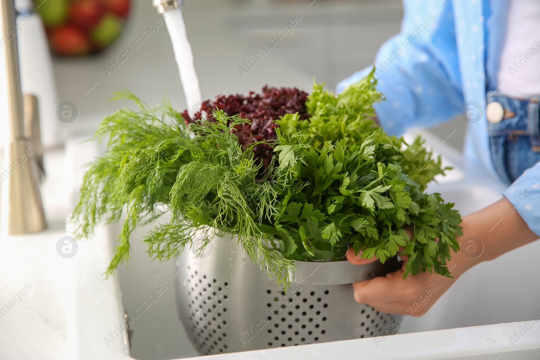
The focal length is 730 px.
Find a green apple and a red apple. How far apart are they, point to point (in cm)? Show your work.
Green apple: at (106, 30), depth: about 123.8 cm
Red apple: at (69, 41), depth: about 123.7 cm
Gap across the image: about 6.5 cm
Depth gap = 123.8 - 123.7 = 0.1 cm
Distance = sqrt(gap across the image^2 + depth gap^2) = sqrt(6.5^2 + 0.1^2) = 6.5 cm
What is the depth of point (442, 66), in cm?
75.7
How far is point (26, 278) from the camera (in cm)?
54.6
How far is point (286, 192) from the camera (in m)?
0.45
